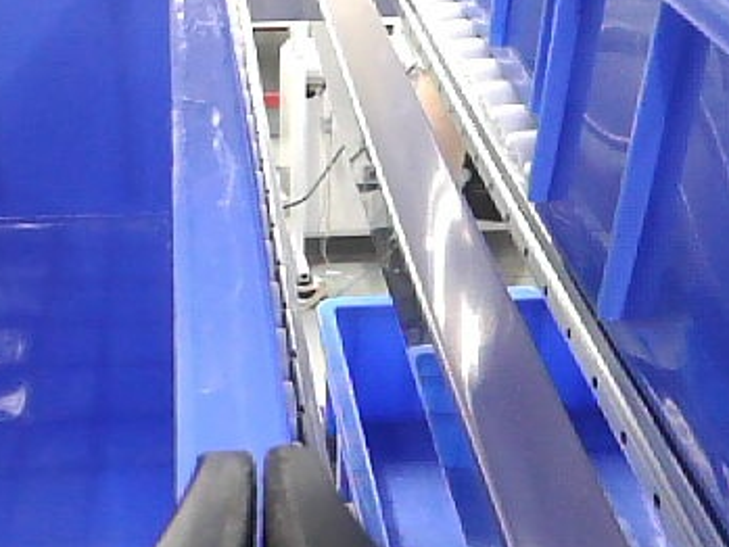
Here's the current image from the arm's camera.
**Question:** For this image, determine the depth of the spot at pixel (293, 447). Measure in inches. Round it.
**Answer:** About 5in

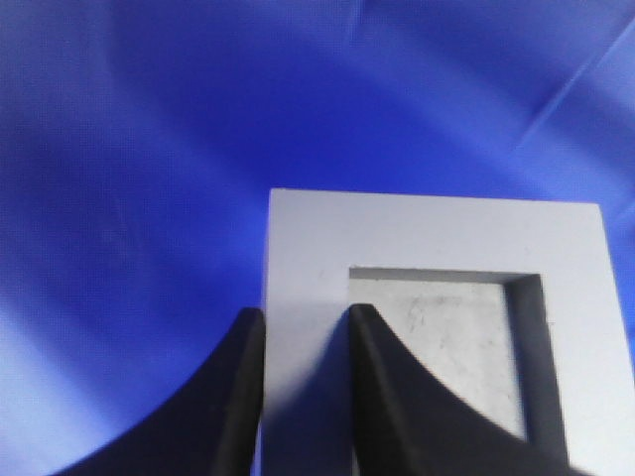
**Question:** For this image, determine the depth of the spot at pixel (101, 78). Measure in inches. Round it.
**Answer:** About 12in

